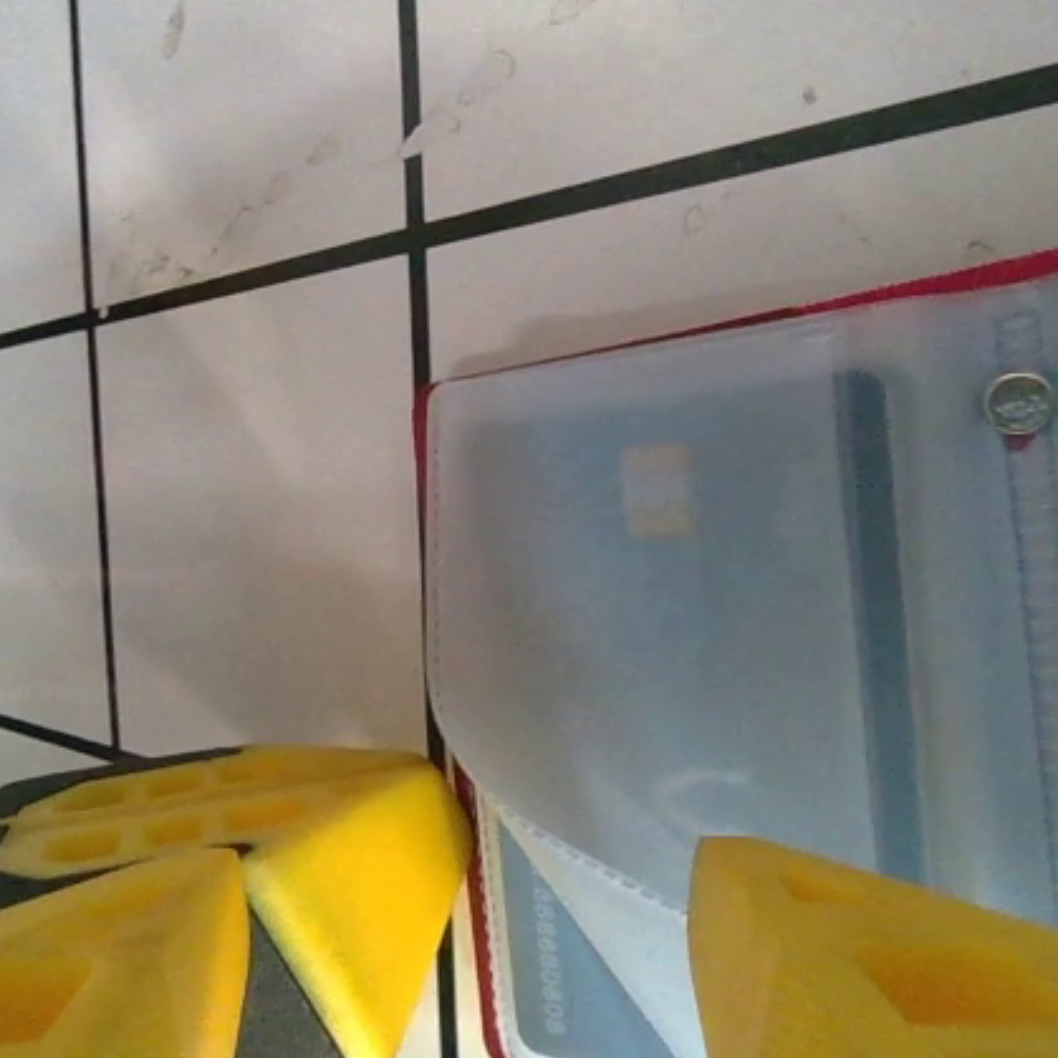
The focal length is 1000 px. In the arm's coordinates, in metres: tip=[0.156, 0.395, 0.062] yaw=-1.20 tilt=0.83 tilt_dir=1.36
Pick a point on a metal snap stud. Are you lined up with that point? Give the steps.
Metal snap stud: at (1016, 402)
Where the gripper would land if lowered straight down: (667, 802)
Gap right in the image ≈ 0.036 m
Gap up in the image ≈ 0.046 m
Image right, in the arm's axes = (cos(yaw), sin(yaw)) = (cos(-1.20), sin(-1.20)) = (0.362, -0.932)
Image up, in the arm's axes = (-sin(yaw), cos(yaw)) = (0.932, 0.362)
Move = gap right * image right + gap up * image up = 0.036 * (0.362, -0.932) + 0.046 * (0.932, 0.362) = (0.056, -0.017) m
Goal = tip + move = (0.156, 0.395) + (0.056, -0.017) = (0.212, 0.378) m
Distance to move = sqrt(0.056^2 + (-0.017)^2) = 0.059 m
Lined up (within 0.02 m)? 0.059 >= 0.02, so no
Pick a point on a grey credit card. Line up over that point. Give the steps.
Grey credit card: at (670, 571)
Where the gripper would land if lowered straight down: (667, 802)
Gap right in the image ≈ 0.001 m
Gap up in the image ≈ 0.027 m
Image right, in the arm's axes = (cos(yaw), sin(yaw)) = (cos(-1.20), sin(-1.20)) = (0.362, -0.932)
Image up, in the arm's axes = (-sin(yaw), cos(yaw)) = (0.932, 0.362)
Move = gap right * image right + gap up * image up = 0.001 * (0.362, -0.932) + 0.027 * (0.932, 0.362) = (0.026, 0.009) m
Goal = tip + move = (0.156, 0.395) + (0.026, 0.009) = (0.182, 0.404) m
Distance to move = sqrt(0.026^2 + 0.009^2) = 0.028 m
Lined up before moving (within 0.02 m)? 0.028 >= 0.02, so no
